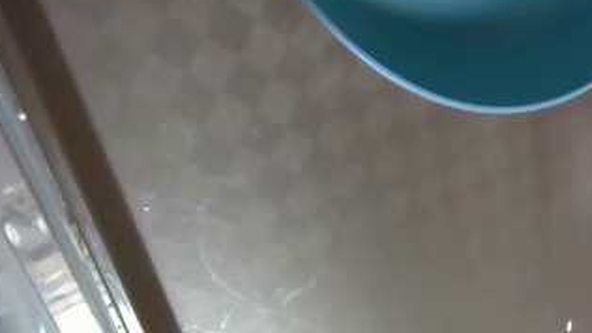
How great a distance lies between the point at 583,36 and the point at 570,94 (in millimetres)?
32

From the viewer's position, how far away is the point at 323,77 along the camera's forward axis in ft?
0.708

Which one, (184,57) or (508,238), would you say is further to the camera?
(508,238)

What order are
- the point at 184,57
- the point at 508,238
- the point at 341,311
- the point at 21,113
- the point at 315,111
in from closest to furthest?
the point at 21,113 < the point at 184,57 < the point at 315,111 < the point at 341,311 < the point at 508,238

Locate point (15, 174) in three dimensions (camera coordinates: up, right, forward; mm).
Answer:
(-3, -74, 177)

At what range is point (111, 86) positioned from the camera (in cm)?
18.8

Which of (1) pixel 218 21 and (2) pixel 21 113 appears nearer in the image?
(2) pixel 21 113

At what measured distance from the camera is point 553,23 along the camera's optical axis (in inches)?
8.51

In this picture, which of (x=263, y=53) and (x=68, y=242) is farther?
(x=263, y=53)

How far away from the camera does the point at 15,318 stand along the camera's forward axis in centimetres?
18.6

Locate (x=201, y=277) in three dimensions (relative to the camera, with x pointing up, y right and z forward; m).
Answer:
(-0.038, -0.031, 0.213)

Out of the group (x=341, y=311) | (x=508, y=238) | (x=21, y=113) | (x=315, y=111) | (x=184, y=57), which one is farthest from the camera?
(x=508, y=238)

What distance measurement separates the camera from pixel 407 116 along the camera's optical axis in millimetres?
234

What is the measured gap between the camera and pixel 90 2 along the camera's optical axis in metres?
0.182

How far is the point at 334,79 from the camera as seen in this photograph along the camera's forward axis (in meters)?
0.218

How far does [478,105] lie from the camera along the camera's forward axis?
0.182 m

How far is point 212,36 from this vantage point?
0.197 meters

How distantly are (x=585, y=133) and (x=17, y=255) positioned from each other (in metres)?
0.241

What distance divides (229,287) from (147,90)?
0.238ft

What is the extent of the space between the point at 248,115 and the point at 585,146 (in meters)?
0.172

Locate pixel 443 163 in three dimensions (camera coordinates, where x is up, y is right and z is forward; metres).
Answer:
(0.001, 0.061, 0.246)

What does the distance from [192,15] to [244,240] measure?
75mm

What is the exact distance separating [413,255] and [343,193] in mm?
46
